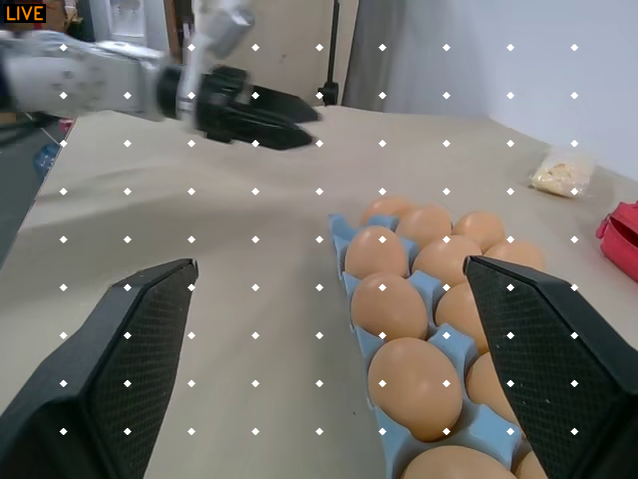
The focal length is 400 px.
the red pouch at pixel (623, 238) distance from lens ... 37 cm
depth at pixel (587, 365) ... 6 cm
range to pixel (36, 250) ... 29 cm
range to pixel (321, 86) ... 101 cm
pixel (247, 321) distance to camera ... 25 cm
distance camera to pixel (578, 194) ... 51 cm
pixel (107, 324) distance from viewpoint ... 7 cm
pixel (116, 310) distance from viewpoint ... 7 cm
